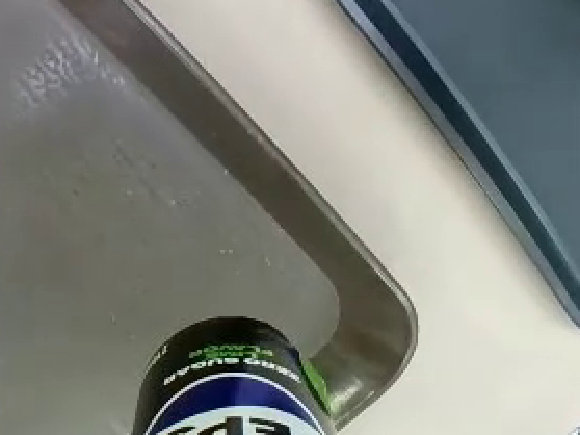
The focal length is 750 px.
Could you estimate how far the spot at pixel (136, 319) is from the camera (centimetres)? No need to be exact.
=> 27
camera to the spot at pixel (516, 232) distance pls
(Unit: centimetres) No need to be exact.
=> 28
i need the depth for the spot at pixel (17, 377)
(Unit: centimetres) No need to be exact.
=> 27
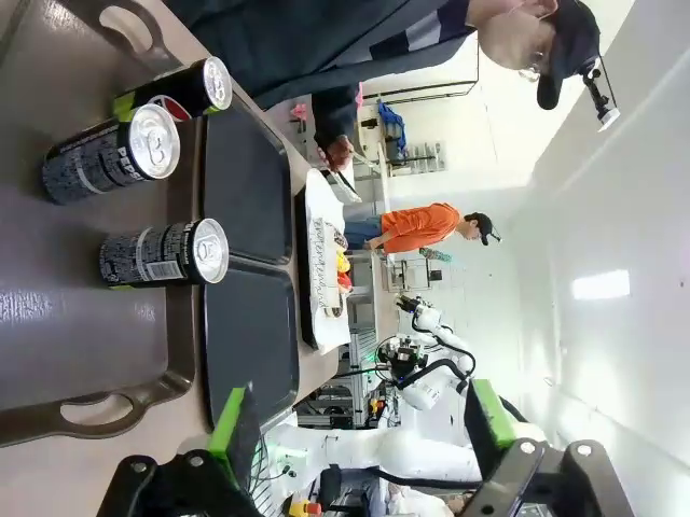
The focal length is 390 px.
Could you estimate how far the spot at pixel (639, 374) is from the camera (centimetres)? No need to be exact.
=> 169
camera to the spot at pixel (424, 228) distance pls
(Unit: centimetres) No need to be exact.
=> 264
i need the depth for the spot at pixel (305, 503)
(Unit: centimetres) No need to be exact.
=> 101
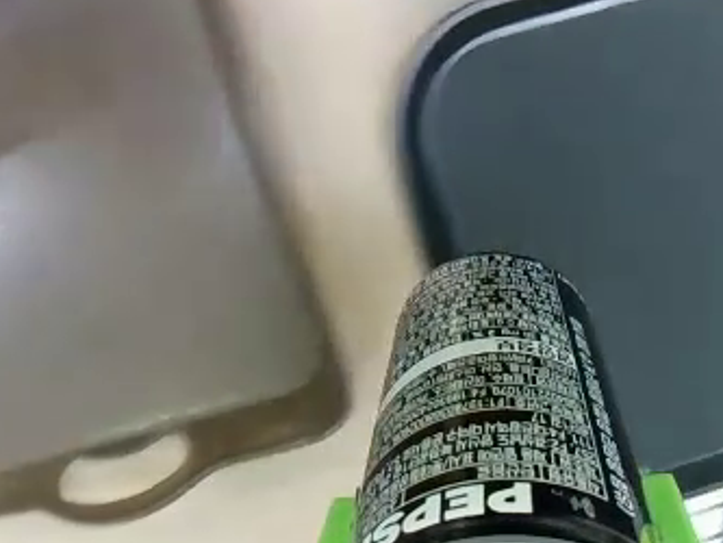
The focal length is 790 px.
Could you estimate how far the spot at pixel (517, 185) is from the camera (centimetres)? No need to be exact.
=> 35
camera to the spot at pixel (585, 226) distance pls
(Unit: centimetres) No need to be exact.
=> 35
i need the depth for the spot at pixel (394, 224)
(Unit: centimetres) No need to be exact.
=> 36
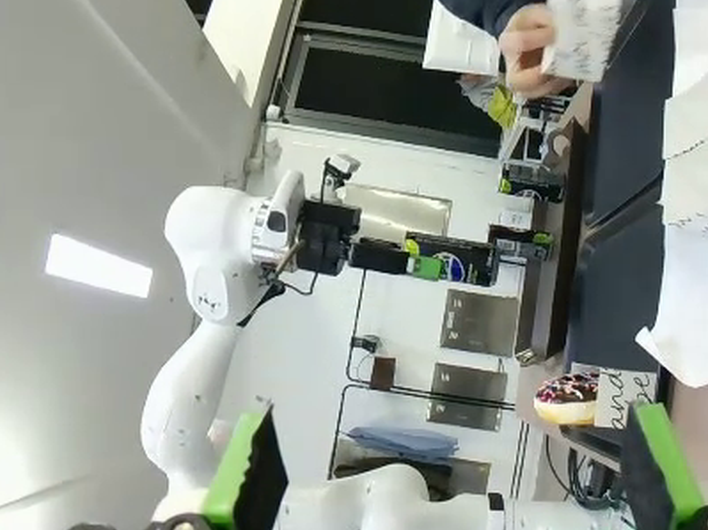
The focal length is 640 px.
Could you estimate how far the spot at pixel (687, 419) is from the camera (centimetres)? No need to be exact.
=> 44
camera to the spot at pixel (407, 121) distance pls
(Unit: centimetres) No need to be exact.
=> 469
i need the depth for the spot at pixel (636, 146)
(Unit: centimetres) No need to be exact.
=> 68
